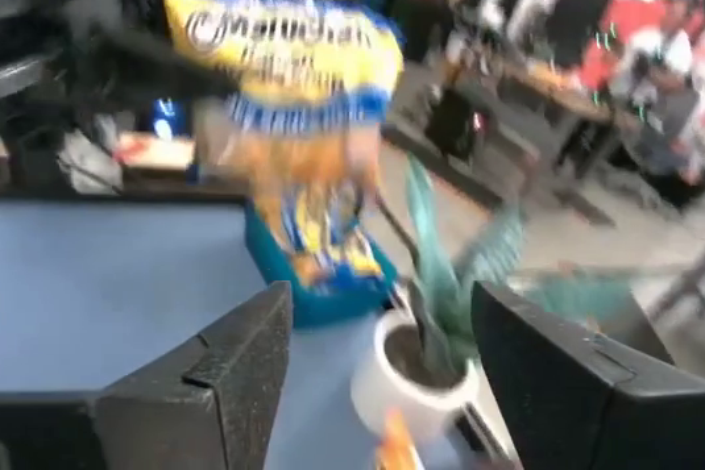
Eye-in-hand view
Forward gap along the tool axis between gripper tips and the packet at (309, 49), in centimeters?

17.5 centimeters forward.

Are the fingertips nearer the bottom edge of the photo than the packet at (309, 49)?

Yes.

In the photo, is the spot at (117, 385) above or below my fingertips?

In the photo, the spot at (117, 385) is below the fingertips.

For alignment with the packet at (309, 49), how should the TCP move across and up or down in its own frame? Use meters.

The sideways and vertical offset from the gripper's axis to the packet at (309, 49) is 0.037 meters left and 0.067 meters up.

